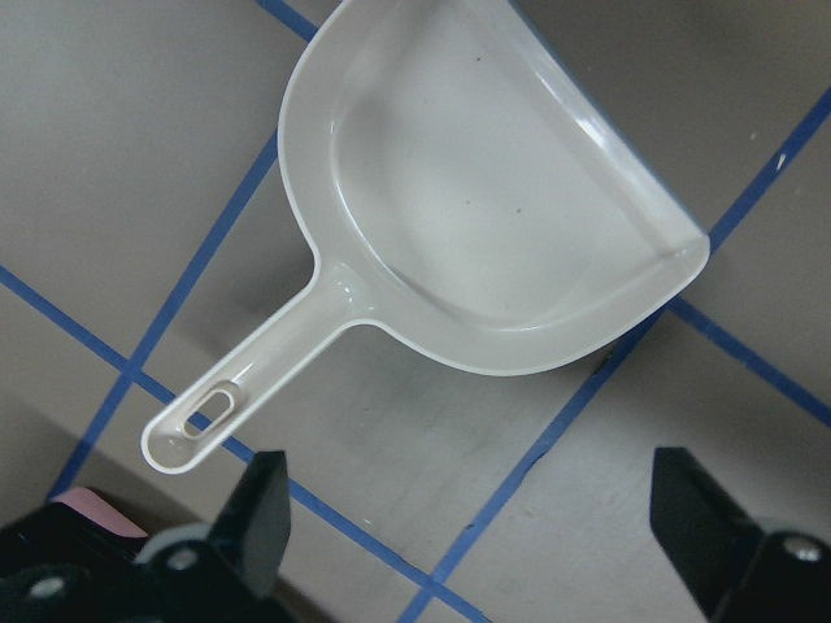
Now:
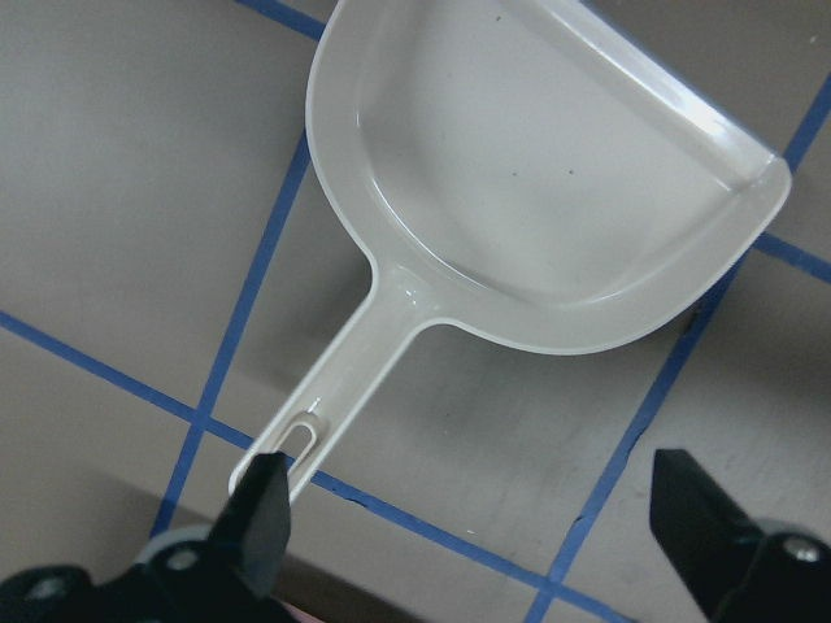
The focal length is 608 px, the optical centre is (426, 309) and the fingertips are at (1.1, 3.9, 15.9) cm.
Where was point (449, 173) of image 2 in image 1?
[409, 188]
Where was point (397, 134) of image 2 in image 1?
[368, 144]
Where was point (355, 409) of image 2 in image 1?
[275, 387]
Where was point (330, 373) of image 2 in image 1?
[258, 349]
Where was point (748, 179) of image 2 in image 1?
[674, 248]
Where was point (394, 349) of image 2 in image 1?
[321, 339]
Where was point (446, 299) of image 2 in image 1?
[381, 302]
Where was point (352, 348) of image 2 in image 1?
[286, 330]
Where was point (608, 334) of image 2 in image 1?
[524, 361]
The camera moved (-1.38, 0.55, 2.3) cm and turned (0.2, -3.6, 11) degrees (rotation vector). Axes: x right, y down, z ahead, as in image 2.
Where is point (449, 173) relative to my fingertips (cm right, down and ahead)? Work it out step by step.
Match in image 1: (409, 188)
Lens distortion: small
Without the rotation = (409, 188) rotated by (-0.2, 3.6, -11) degrees = (424, 192)
Disparity in x = 424 − 449 = -25 px
Pixels from centre = 424 − 426 = -2 px
Depth = (focal length × move right − pixels from centre × move ahead) / disparity = (608 × (-1.38) − (-2) × 2.3) / (-25) = (-839.04 − (-4.6)) / (-25) = -834.44 / (-25) = 33.4 cm
Right of the camera = (x − centre x) × depth / focal length = (449 − 426) × 33.4 / 608 = 1.3 cm
Down from the camera = (y − centre y) × depth / focal length = (173 − 309) × 33.4 / 608 = -7.5 cm
From the fingertips = (right, down, depth) − fingertips = (1.3, -7.5, 33.4) − (1.1, 3.9, 15.9) = (0.2, -11.4, 17.5) cm
Would the fingertips close on that exact spot? no
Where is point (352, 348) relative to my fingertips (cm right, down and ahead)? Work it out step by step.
Match in image 1: (286, 330)
Lens distortion: small
Without the rotation = (286, 330) rotated by (-0.2, 3.6, -11) degrees = (332, 354)
Disparity in x = 332 − 352 = -20 px
Pixels from centre = 332 − 426 = -94 px
Depth = (focal length × move right − pixels from centre × move ahead) / disparity = (608 × (-1.38) − (-94) × 2.3) / (-20) = (-839.04 − (-216.2)) / (-20) = -622.84 / (-20) = 31.1 cm
Right of the camera = (x − centre x) × depth / focal length = (352 − 426) × 31.1 / 608 = -3.8 cm
Down from the camera = (y − centre y) × depth / focal length = (348 − 309) × 31.1 / 608 = 2.0 cm
From the fingertips = (right, down, depth) − fingertips = (-3.8, 2.0, 31.1) − (1.1, 3.9, 15.9) = (-4.9, -1.9, 15.2) cm
Would the fingertips close on that exact spot? no
